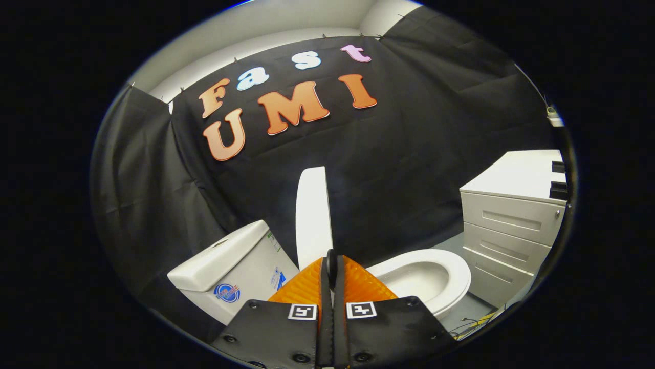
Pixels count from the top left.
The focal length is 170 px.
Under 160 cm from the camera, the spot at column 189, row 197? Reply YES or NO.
YES.
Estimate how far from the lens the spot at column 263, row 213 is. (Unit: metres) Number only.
0.948
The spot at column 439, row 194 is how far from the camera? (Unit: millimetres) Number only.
1022
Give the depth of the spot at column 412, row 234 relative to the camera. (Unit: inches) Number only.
41.4
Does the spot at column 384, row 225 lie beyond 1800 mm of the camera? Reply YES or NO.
NO.
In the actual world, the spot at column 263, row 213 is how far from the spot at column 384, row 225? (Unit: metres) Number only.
0.761
